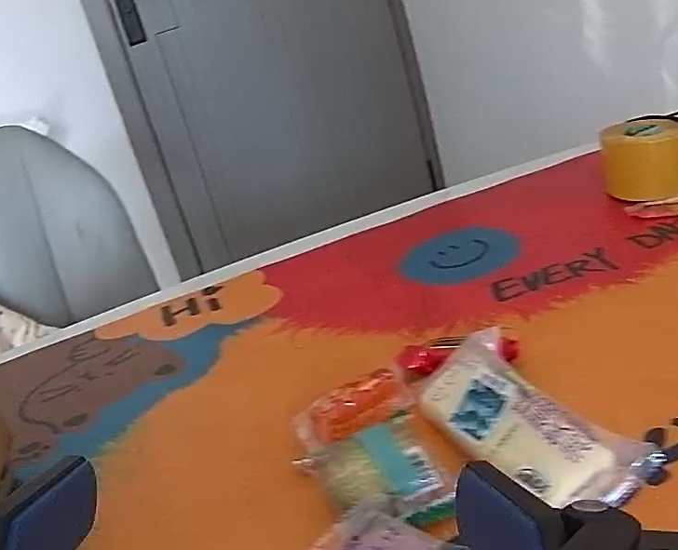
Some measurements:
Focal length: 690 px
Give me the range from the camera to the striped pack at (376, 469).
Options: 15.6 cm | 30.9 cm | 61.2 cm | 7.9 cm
30.9 cm
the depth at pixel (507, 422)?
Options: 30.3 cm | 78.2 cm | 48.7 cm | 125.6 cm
30.3 cm
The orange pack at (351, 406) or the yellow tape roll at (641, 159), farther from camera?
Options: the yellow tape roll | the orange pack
the yellow tape roll
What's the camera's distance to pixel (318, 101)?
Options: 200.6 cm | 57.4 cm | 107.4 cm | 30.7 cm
200.6 cm
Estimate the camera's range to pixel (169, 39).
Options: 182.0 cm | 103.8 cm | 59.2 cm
182.0 cm
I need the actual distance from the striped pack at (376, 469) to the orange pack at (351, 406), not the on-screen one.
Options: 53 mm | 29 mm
53 mm
